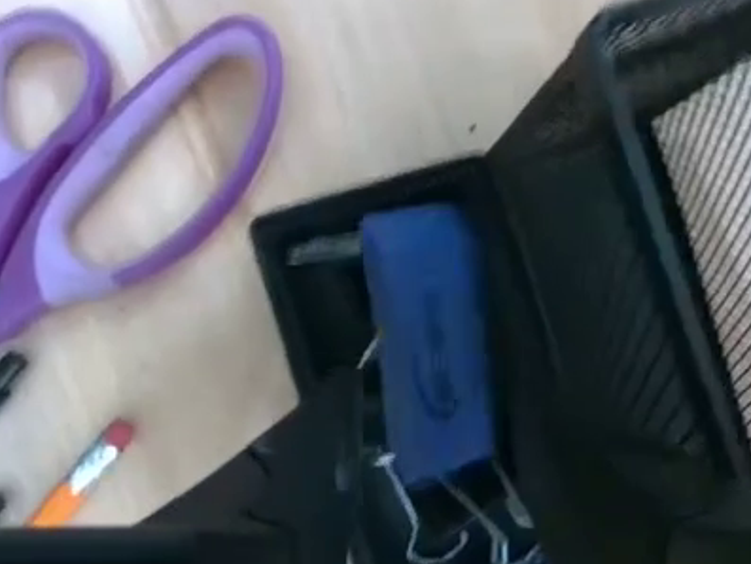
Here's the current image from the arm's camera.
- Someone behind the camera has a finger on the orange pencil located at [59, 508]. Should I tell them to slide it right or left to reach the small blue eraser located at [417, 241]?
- right
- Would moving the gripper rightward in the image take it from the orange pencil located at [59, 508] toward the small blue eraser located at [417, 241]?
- yes
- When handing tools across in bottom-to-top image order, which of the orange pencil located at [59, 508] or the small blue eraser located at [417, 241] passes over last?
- the small blue eraser
